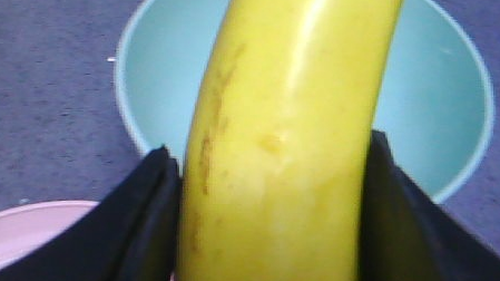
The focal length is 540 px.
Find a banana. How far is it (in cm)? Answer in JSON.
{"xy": [268, 270], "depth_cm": 9.8}
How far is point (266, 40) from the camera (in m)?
0.105
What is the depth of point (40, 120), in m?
0.358
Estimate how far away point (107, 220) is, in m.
0.088
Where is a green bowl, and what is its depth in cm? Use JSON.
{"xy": [437, 107], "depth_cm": 32.5}
